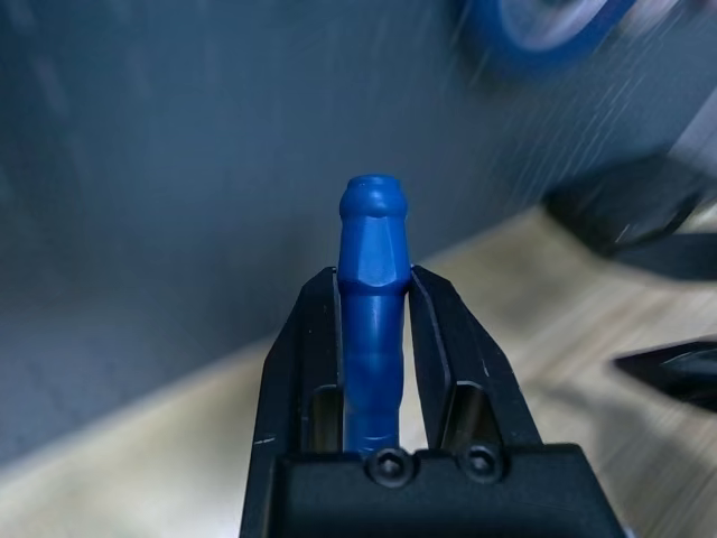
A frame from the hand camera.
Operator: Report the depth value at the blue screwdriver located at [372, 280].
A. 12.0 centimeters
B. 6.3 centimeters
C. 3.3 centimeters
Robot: A.
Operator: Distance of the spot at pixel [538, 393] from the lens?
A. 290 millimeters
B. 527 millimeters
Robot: A.
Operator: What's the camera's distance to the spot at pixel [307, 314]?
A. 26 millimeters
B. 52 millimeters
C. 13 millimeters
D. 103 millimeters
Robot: D.
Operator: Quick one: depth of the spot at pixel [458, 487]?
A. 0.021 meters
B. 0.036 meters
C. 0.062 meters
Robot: C.
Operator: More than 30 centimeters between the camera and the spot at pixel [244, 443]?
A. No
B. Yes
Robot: A.
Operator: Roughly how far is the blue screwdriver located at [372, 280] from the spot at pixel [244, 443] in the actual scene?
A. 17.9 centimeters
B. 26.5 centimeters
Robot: A.
